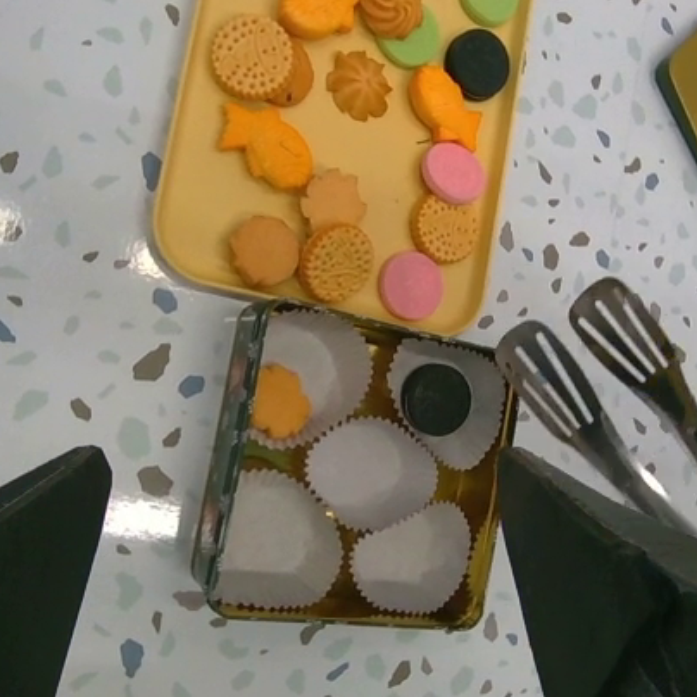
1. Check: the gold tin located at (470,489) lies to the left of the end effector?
No.
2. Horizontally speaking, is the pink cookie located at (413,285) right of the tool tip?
Yes.
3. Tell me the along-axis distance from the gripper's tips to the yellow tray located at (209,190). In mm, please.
246 mm.
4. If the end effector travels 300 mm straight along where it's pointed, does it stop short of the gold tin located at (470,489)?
No.
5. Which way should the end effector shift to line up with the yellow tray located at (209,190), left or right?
Left.
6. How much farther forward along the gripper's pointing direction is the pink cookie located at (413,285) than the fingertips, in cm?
23.6 cm.
